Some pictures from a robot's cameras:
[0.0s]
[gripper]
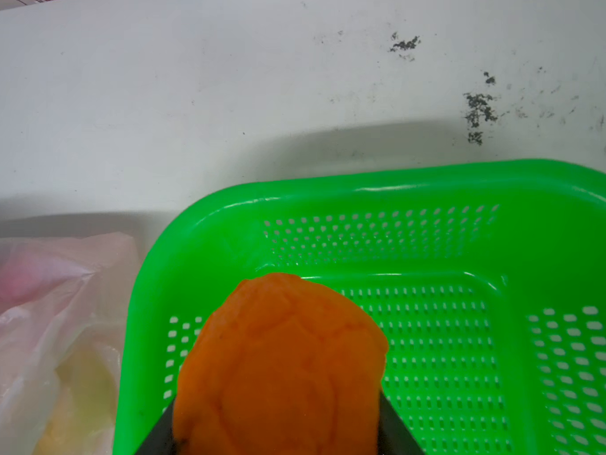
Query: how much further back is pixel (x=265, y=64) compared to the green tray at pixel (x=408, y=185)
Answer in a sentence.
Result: The camera's distance to pixel (x=265, y=64) is greater than its distance to the green tray at pixel (x=408, y=185) by 14.7 cm.
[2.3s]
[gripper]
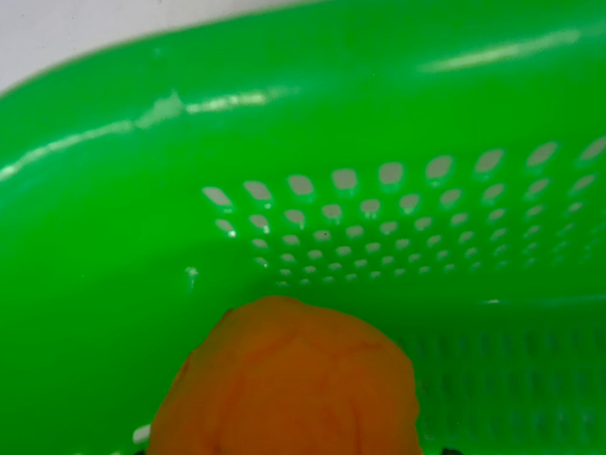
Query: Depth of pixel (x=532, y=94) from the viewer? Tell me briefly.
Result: In camera coordinates, pixel (x=532, y=94) has a depth of 5.1 cm.
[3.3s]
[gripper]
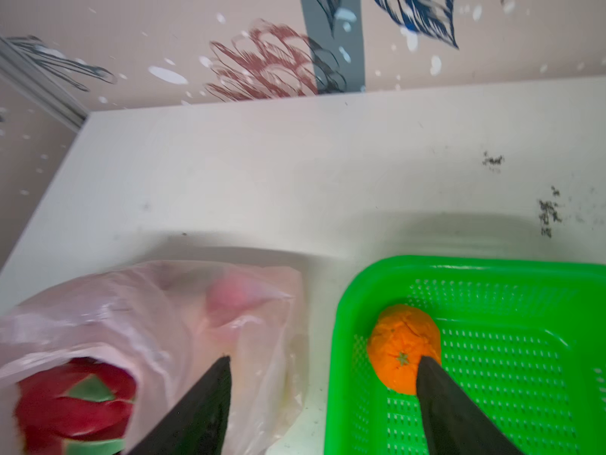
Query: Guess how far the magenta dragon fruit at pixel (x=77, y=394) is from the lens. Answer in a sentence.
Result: The depth of the magenta dragon fruit at pixel (x=77, y=394) is 26.7 cm.
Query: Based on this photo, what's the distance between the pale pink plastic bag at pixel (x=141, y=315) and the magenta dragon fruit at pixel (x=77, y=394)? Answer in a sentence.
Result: The estimated distance from the magenta dragon fruit at pixel (x=77, y=394) to the pale pink plastic bag at pixel (x=141, y=315) is 10.9 cm.
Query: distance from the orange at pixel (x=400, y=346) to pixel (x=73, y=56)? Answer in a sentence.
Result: Between the orange at pixel (x=400, y=346) and pixel (x=73, y=56), the distance is 69.7 cm.
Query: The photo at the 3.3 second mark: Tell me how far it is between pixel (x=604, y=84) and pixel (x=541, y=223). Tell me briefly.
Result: The straight-line distance between pixel (x=604, y=84) and pixel (x=541, y=223) is 24.7 cm.
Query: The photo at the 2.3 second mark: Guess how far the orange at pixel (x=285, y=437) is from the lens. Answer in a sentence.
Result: From where the picture was taken, the orange at pixel (x=285, y=437) is about 7.9 cm away.
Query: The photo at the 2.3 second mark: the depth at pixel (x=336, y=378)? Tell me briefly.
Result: Pixel (x=336, y=378) appears at a camera distance of 8.6 cm.
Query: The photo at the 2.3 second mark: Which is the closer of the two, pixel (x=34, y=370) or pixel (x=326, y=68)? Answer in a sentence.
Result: From the camera's viewpoint, the closer of pixel (x=34, y=370) and pixel (x=326, y=68) is pixel (x=326, y=68).
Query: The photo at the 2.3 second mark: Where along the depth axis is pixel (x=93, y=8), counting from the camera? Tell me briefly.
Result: Pixel (x=93, y=8) lies at roughly 18.0 cm from the camera.
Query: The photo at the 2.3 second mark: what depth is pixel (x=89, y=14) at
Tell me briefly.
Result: The scene depth at pixel (x=89, y=14) is 18.0 cm.
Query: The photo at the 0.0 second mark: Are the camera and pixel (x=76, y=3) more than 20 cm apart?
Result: Yes.
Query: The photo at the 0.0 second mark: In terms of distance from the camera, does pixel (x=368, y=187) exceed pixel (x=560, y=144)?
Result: No.
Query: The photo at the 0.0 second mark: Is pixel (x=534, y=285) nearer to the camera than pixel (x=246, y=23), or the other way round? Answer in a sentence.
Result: When pixel (x=246, y=23) and pixel (x=534, y=285) are compared by distance to the camera, the closer is pixel (x=534, y=285).
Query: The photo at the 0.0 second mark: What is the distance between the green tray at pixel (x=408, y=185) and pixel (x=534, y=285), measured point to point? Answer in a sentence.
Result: Going straight from the green tray at pixel (x=408, y=185) to pixel (x=534, y=285) covers 11.5 cm.
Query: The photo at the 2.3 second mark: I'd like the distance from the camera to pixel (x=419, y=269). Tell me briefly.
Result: The camera is separated from pixel (x=419, y=269) by 11.0 cm.
